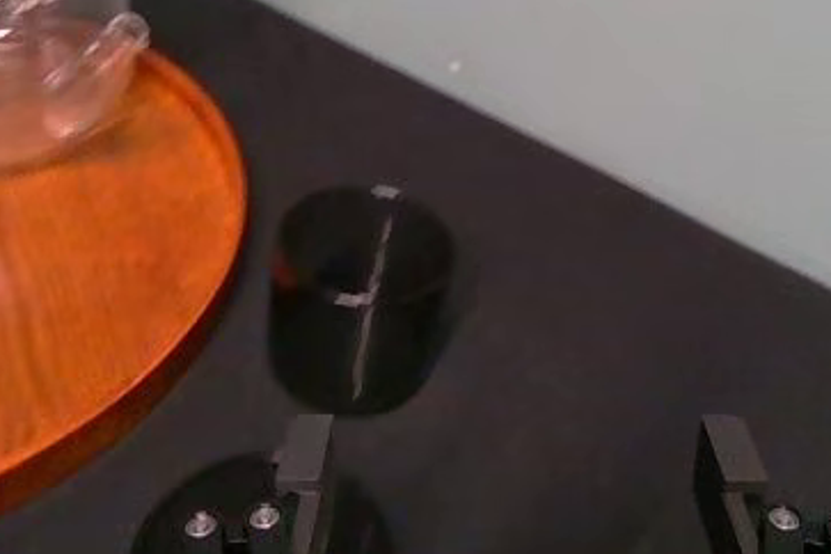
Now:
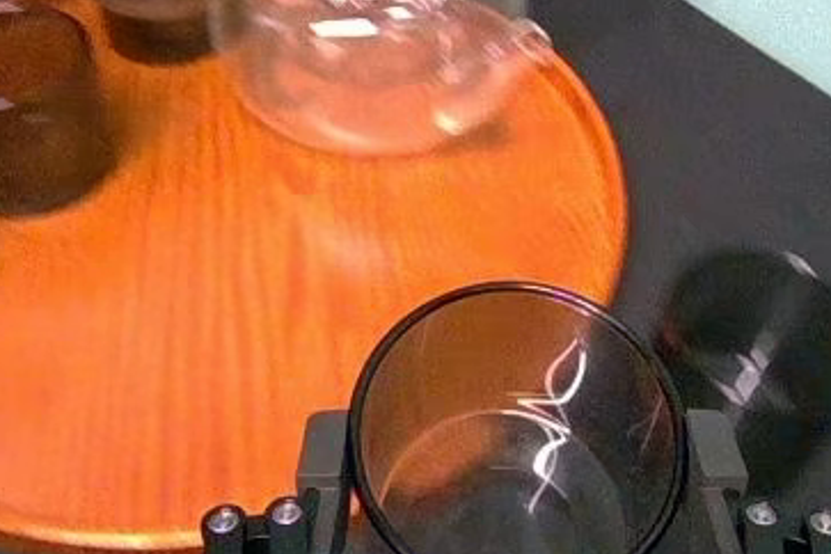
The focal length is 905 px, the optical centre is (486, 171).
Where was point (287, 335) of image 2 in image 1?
out of view
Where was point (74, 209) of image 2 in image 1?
out of view
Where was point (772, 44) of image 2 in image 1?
[374, 46]
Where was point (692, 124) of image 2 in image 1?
[306, 116]
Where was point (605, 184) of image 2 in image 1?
[226, 171]
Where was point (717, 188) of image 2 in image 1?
[332, 166]
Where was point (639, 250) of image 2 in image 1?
[264, 224]
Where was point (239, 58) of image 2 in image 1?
out of view
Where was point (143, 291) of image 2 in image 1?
out of view
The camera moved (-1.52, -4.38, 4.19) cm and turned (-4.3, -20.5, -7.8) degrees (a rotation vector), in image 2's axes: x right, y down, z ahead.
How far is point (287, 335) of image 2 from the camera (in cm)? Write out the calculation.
In image 1: out of view, so can't triangulate
Estimated depth ≈ 32.9 cm
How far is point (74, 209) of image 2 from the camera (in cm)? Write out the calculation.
In image 1: out of view, so can't triangulate
Estimated depth ≈ 36.6 cm
